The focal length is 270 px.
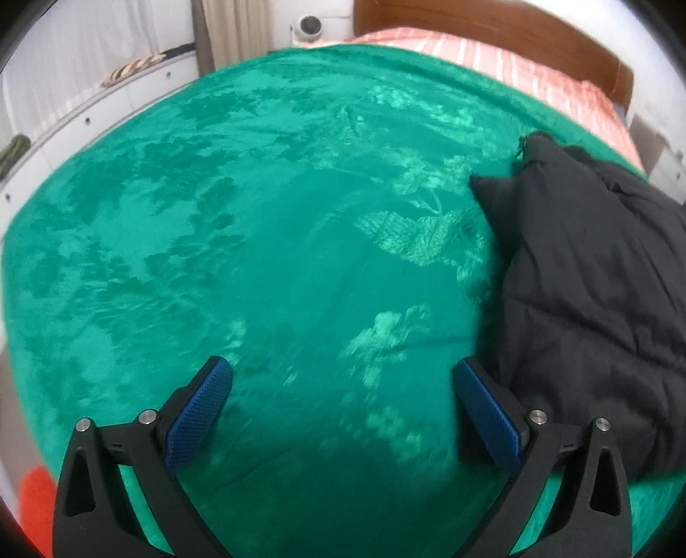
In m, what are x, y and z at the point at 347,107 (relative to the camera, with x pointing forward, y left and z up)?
(0.257, -0.005, 0.191)

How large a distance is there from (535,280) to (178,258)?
0.182 metres

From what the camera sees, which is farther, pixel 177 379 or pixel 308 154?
pixel 308 154

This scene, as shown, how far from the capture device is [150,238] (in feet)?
0.467

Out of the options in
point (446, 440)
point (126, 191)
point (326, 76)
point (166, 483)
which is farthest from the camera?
point (326, 76)

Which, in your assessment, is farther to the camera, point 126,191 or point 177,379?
point 126,191

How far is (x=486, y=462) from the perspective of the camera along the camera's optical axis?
0.078 meters

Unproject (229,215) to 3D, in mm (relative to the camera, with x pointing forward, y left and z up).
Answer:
(151, 69, 39)

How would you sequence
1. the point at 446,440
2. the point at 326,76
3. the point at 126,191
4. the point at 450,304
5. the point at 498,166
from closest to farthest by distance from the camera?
the point at 446,440
the point at 450,304
the point at 126,191
the point at 498,166
the point at 326,76

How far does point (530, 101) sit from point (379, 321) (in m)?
0.877

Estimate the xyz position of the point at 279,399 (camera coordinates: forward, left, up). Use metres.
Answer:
(0.094, 0.024, -0.046)

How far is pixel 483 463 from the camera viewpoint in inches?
3.09

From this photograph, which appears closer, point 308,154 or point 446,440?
point 446,440

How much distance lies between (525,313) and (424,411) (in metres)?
0.058

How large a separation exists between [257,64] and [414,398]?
0.610 m

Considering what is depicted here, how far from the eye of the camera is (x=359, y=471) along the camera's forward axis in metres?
0.080

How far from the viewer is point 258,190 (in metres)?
0.164

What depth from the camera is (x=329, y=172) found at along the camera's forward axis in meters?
0.177

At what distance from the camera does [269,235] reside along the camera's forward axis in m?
0.141

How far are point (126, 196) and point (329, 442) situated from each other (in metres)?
0.242

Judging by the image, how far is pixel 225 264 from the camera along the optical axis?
0.130 m

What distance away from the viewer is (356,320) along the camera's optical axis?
11.4 cm

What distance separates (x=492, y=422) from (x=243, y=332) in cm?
10.3
